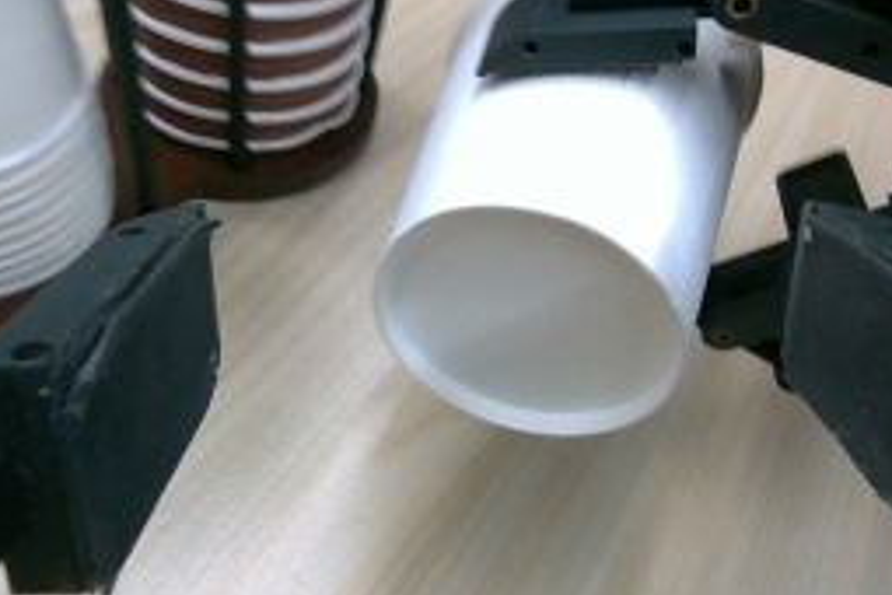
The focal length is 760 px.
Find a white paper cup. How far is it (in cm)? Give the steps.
Location: (543, 267)
Edge pixels: (429, 136), (716, 239)
Size in pixels = sqrt((716 - 429)^2 + (239 - 136)^2) = 305 px
True size: about 5.2 cm
Depth = focal length * true size / size in pixels = 760 * 5.2 / 305 = 13.0 cm
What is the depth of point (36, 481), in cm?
6.6
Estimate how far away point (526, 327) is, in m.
0.131
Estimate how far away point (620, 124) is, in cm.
12.4
